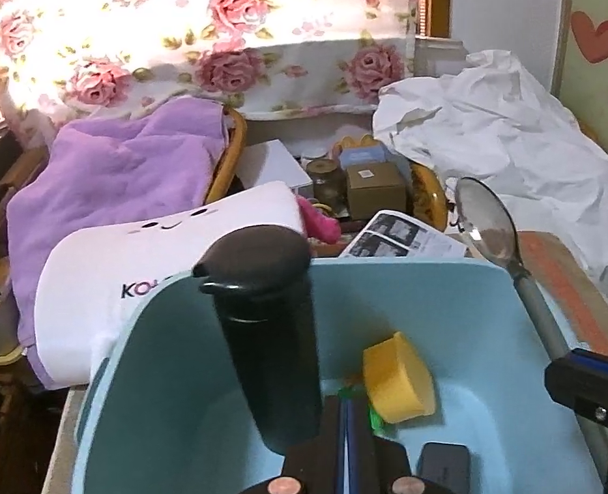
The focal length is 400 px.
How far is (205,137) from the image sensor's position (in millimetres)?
919

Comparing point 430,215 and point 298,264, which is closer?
point 298,264

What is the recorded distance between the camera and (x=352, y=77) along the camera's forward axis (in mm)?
1076

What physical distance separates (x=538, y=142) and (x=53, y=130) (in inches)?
53.42

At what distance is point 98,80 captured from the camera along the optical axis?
1013 millimetres

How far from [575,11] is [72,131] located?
58.18 inches

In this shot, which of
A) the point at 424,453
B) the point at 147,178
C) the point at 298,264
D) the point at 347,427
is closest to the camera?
the point at 347,427

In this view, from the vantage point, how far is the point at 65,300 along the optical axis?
16.48 inches

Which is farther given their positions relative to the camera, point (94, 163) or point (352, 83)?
point (352, 83)

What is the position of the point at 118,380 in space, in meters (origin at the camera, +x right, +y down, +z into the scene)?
(-0.133, 0.088, 0.249)

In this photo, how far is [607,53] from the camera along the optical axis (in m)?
0.784

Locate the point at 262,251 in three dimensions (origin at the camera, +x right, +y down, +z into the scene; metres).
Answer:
(-0.024, 0.002, 0.239)

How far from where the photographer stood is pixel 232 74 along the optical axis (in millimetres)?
1058

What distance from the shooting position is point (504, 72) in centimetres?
92.0

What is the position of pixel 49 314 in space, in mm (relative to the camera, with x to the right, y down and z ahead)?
(-304, 68, 403)

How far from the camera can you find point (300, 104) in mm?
1124

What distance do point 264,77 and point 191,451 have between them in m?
1.000

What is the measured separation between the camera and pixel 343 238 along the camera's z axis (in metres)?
0.544

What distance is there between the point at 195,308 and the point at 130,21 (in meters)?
1.002

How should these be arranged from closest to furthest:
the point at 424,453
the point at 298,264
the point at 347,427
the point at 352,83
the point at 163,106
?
the point at 347,427, the point at 298,264, the point at 424,453, the point at 163,106, the point at 352,83

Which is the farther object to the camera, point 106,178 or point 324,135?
point 324,135

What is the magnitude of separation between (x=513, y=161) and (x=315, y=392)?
73.8 cm

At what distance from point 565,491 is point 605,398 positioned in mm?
169
